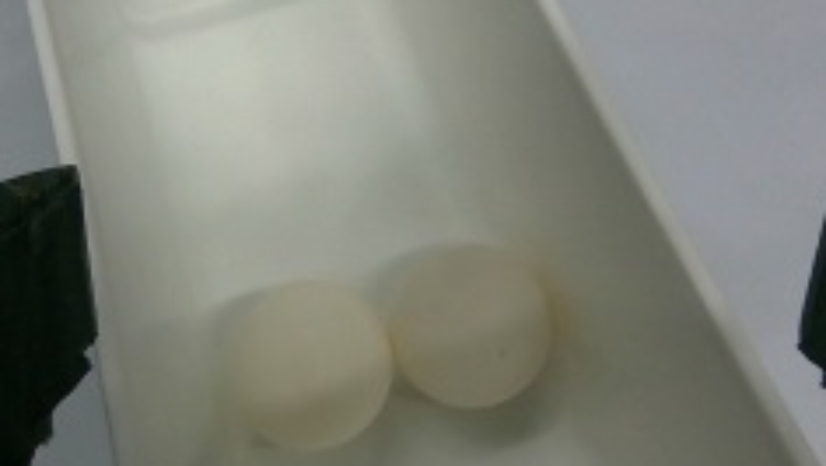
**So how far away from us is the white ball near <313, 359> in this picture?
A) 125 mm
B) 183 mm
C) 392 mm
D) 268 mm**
B

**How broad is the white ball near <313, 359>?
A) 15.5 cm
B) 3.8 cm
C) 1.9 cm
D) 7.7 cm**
B

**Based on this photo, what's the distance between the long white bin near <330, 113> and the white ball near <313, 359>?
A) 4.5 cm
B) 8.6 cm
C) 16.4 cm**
B

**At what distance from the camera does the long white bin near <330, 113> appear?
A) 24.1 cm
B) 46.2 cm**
A

